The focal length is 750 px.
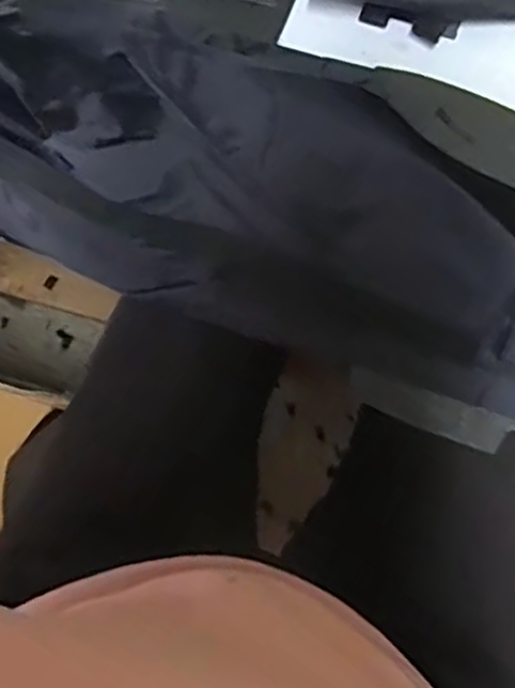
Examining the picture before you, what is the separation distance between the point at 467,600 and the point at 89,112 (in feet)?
1.42

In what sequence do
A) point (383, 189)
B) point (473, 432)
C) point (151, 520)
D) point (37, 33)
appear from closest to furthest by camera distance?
point (473, 432) → point (383, 189) → point (37, 33) → point (151, 520)

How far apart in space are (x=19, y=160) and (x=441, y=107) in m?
0.28

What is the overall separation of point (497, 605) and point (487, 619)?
0.038 feet

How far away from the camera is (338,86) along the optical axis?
493mm

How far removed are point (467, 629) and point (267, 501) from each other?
17.3cm

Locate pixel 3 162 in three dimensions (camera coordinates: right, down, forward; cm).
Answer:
(-16.0, -11.7, 48.1)

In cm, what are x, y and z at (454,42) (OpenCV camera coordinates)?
(14.0, -21.5, 49.9)

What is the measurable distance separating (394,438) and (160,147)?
283 mm

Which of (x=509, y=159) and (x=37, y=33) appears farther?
(x=37, y=33)

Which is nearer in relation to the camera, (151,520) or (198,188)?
(198,188)

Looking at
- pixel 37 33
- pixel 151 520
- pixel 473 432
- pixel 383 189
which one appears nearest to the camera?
pixel 473 432

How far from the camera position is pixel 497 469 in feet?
1.83

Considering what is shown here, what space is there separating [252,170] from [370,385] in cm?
16.4

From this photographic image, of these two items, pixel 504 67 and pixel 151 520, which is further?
pixel 151 520

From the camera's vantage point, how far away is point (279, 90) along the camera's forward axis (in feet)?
1.64

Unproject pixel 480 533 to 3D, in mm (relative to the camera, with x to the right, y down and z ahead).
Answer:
(164, 136, 558)

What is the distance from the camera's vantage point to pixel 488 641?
21.18 inches

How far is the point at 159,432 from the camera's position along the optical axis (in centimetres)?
61.1

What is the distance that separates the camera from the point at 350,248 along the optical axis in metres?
0.48

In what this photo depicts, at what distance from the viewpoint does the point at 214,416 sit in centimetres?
61.7

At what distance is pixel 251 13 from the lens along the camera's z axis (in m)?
0.51

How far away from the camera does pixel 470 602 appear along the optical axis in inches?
21.63
